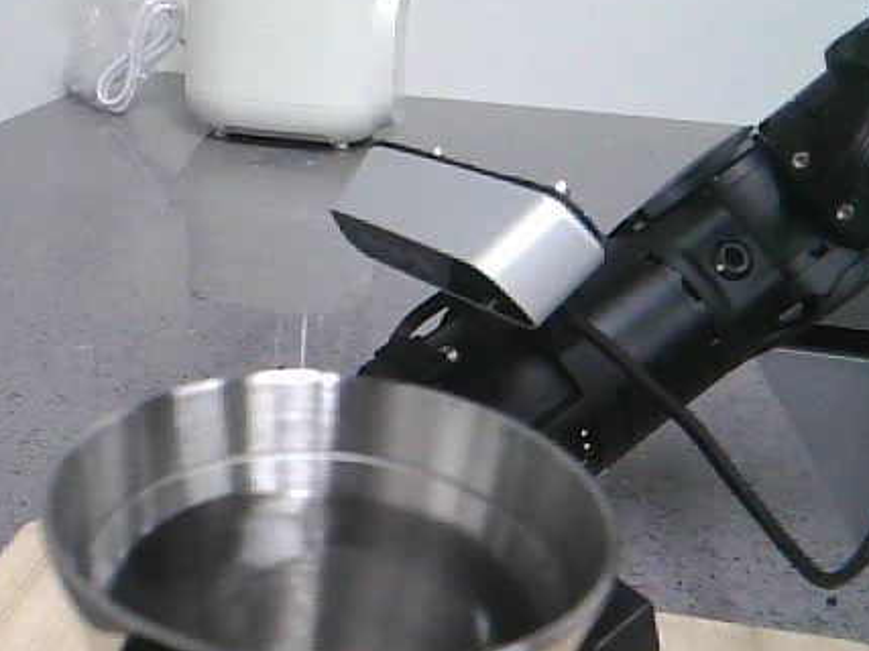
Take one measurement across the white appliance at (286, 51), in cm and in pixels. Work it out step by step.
Actual size ≈ 20.7 cm
Opposite edges: (186, 51), (403, 51)
Size in the image = 403 − 186 = 217 px
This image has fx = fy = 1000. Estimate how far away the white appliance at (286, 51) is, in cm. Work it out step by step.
Distance from the camera = focal length × actual size / size in the image = 1000 × 20.7 / 217 = 95.4 cm
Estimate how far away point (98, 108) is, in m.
1.061
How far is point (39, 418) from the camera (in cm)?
44.5
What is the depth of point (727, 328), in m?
0.306
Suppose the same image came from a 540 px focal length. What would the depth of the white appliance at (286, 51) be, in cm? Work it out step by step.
Distance from the camera = focal length × actual size / size in the image = 540 × 20.7 / 217 = 51.5 cm
